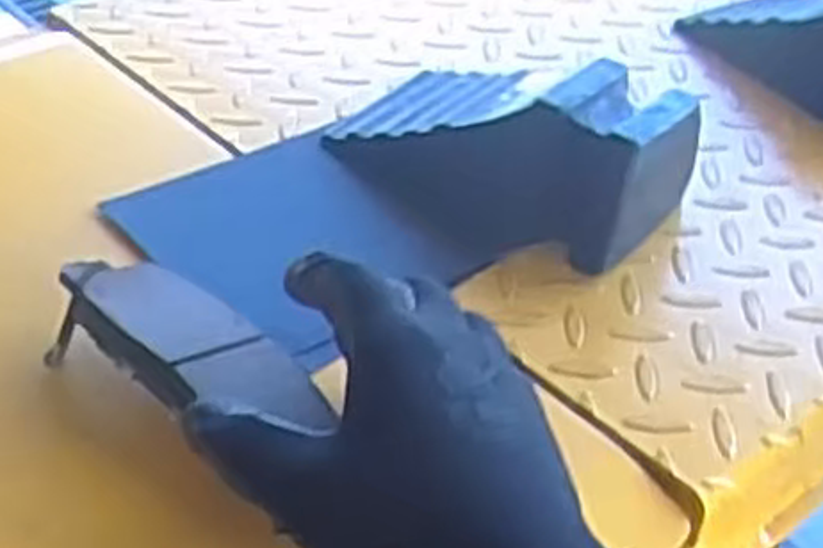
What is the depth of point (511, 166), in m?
0.580
